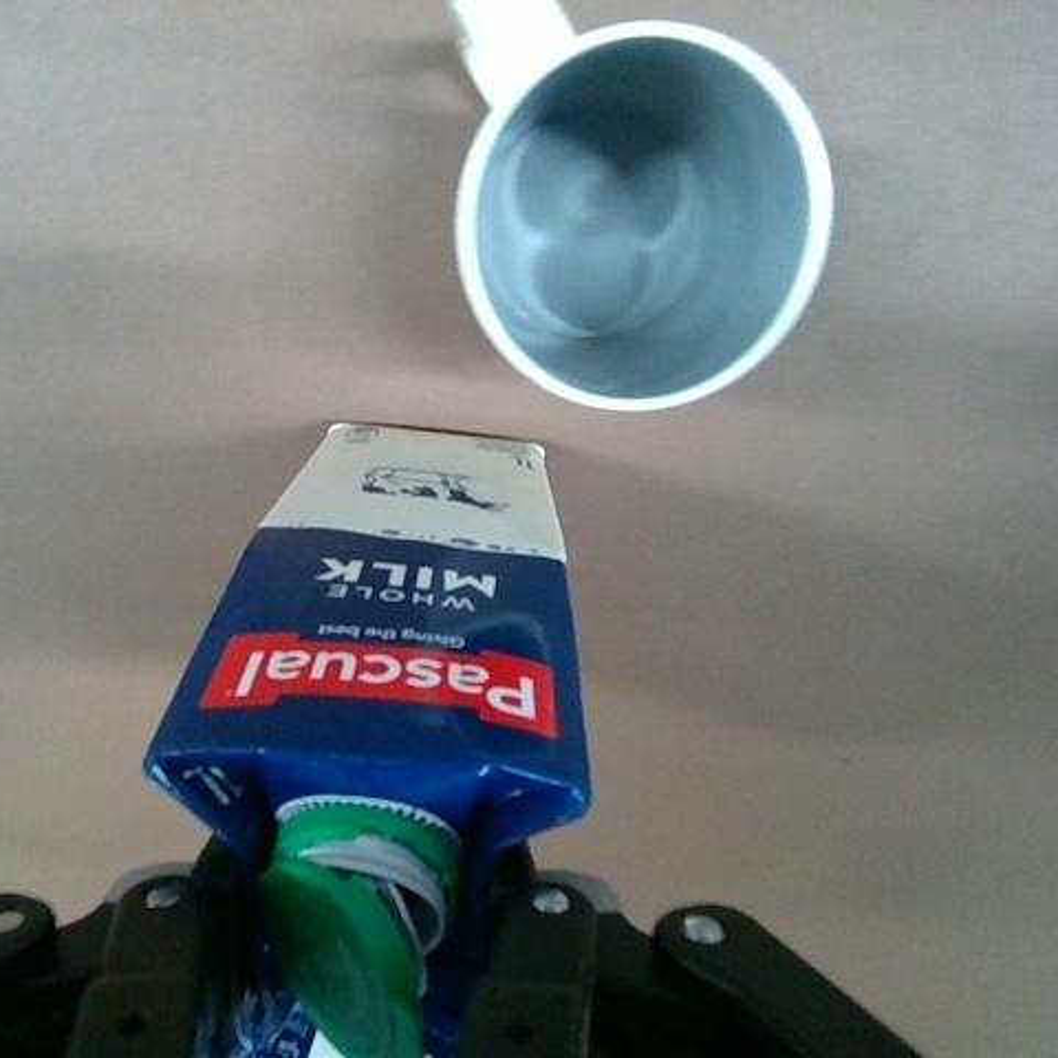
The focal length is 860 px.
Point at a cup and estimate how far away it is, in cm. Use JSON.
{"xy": [646, 188], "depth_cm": 26.9}
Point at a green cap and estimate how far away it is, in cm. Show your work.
Pixel: (347, 937)
Edge pixels: (266, 909), (434, 943)
Apparent size = sqrt((434 - 266)^2 + (943 - 909)^2) = 171 px
Real size ≈ 2.5 cm
Distance from the camera = focal length * real size / apparent size = 860 * 2.5 / 171 = 12.6 cm
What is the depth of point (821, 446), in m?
0.297
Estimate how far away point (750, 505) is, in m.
0.307
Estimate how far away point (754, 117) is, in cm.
19.4
